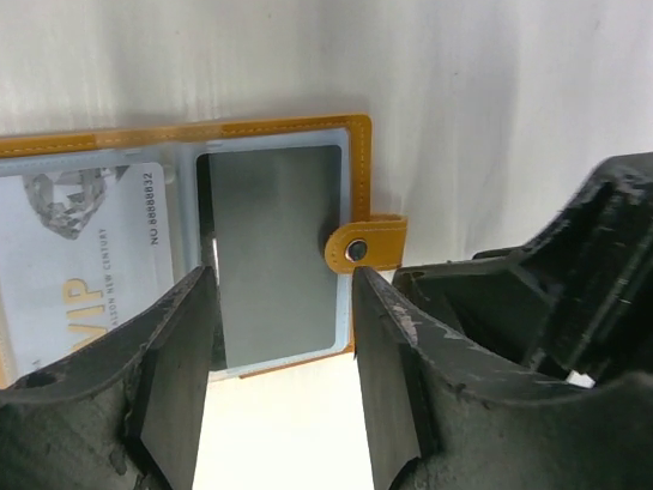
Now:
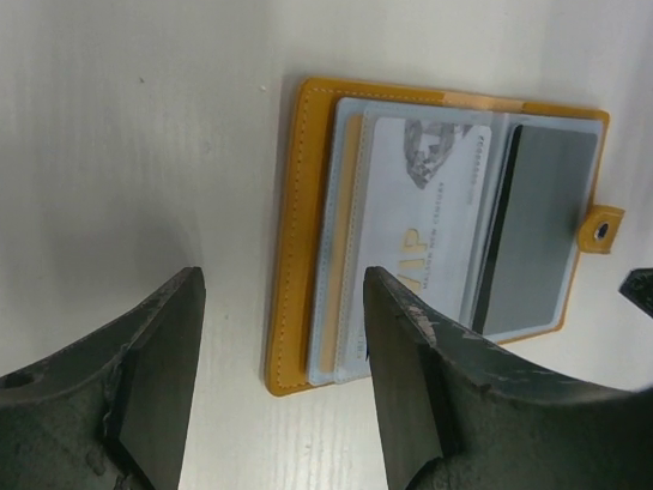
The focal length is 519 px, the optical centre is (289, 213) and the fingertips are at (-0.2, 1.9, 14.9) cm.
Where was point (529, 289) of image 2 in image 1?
[286, 315]
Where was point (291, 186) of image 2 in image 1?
out of view
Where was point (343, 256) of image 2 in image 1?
out of view
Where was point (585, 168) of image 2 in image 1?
[330, 183]
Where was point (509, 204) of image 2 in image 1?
[217, 236]
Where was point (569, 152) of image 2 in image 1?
[298, 170]
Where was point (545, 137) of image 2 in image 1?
[252, 160]
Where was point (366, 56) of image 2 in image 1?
out of view
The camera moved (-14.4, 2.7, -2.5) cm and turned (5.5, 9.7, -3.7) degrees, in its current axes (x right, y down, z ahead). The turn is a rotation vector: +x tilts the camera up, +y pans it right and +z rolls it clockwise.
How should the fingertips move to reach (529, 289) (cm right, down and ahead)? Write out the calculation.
Match in image 1: (286, 315)
Lens distortion: small
With the camera's turn undone = (286, 315) rotated by (-5.5, -9.7, 3.7) degrees = (187, 367)
Shift in x = 187 - 529 = -342 px
Pixels from centre = 187 - 289 = -102 px
Depth = (focal length * move right - pixels from centre * move ahead) / shift = (519 * (-14.4) - (-102) * (-2.5)) / (-342) = (-7473.6 - 255) / (-342) = -7728.6 / (-342) = 22.6 cm
Right of the camera = (x - centre x) * depth / focal length = (529 - 289) * 22.6 / 519 = 10.5 cm
Down from the camera = (y - centre y) * depth / focal length = (289 - 213) * 22.6 / 519 = 3.3 cm
From the fingertips = (right, down, depth) - fingertips = (10.5, 3.3, 22.6) - (-0.2, 1.9, 14.9) = (10.7, 1.4, 7.7) cm
Is that point where the fingertips would close? no
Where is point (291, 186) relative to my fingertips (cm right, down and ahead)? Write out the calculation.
Match in image 1: out of view, so can't triangulate
Estimated depth ≈ 15.8 cm
Right of the camera = (x - centre x) * depth / focal length = (291 - 289) * 15.8 / 519 = 0.1 cm
Down from the camera = (y - centre y) * depth / focal length = (186 - 213) * 15.8 / 519 = -0.8 cm
From the fingertips = (right, down, depth) - fingertips = (0.1, -0.8, 15.8) - (-0.2, 1.9, 14.9) = (0.3, -2.7, 0.9) cm
Is that point where the fingertips would close? no
